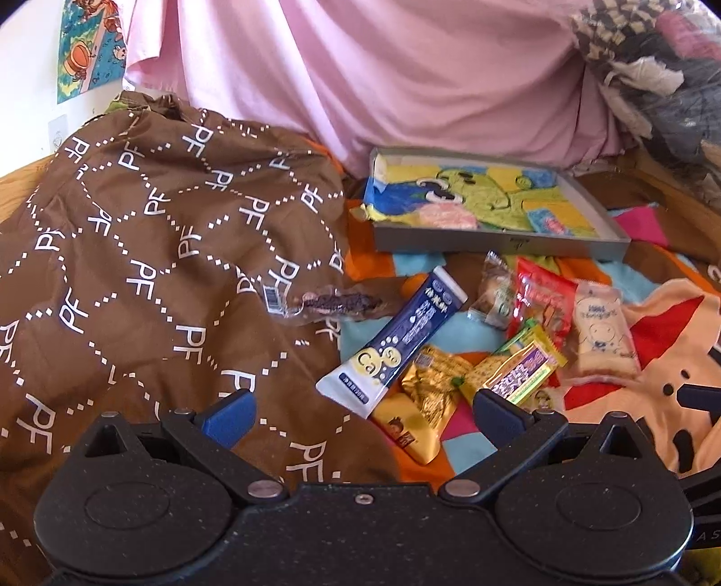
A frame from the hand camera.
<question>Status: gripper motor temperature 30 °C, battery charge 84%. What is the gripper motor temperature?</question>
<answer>The gripper motor temperature is 30 °C.</answer>
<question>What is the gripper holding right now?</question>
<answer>Nothing, it looks empty.</answer>
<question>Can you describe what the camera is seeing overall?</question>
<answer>Several wrapped packets lie on a colourful patterned cloth, with a shallow grey tray with a cartoon picture inside it behind them. A brown cloth with white printed letters is heaped on the left, and a pink sheet hangs at the back. Black gripper parts with blue pads are visible along the bottom.</answer>
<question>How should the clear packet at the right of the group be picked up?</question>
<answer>Gently, by its edges, without squeezing hard.</answer>
<question>Check: the spot at pixel (479,197) nearer than 30 centimeters to camera? True or false?</question>
<answer>False.</answer>
<question>How much farther into the scene does the shallow grey tray at (495,246) lie than the yellow bar at (522,366) in centimetres?</question>
<answer>9</answer>
<question>Looking at this photo, what's the depth of the pink sheet at (382,81) in centimetres?</question>
<answer>46</answer>
<question>Please identify which of the gold packet at (425,403) and the spot at pixel (518,69) is nearest the camera.</question>
<answer>gold packet at (425,403)</answer>
